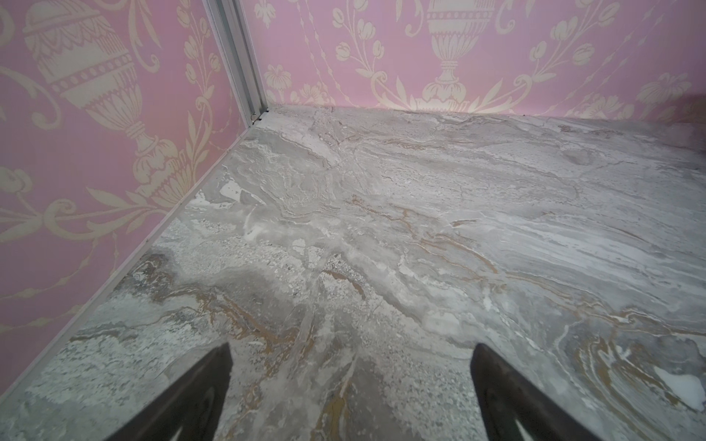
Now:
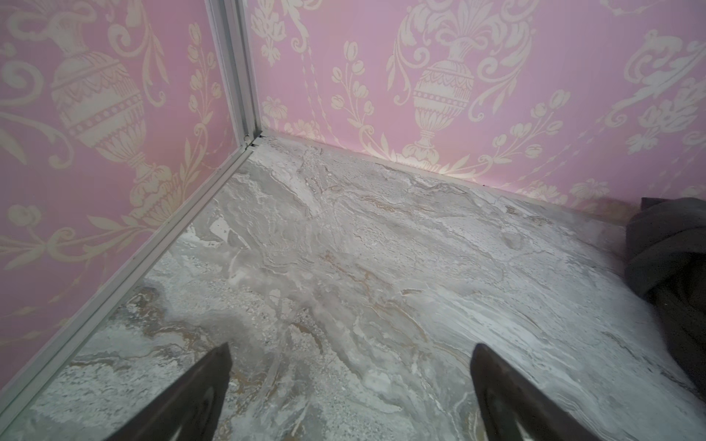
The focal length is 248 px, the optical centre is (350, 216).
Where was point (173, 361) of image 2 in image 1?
[186, 324]
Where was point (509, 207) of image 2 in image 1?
[562, 127]
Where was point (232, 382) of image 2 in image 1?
[257, 340]
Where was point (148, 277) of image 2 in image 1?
[156, 244]
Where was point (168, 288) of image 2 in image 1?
[178, 252]
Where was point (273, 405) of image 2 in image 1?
[310, 362]
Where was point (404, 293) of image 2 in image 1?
[455, 225]
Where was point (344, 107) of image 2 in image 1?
[350, 56]
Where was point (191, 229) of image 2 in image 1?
[200, 195]
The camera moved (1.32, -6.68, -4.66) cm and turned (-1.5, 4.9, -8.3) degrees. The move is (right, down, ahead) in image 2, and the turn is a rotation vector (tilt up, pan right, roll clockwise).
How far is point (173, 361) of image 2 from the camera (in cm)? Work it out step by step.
In image 1: (186, 324)
Lens distortion: small, but non-square pixels can throw off triangulation
Depth by eye ≈ 21.0 cm
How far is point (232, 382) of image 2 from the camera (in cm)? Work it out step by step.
In image 1: (257, 340)
Lens distortion: small, but non-square pixels can throw off triangulation
Depth by eye ≈ 20.5 cm
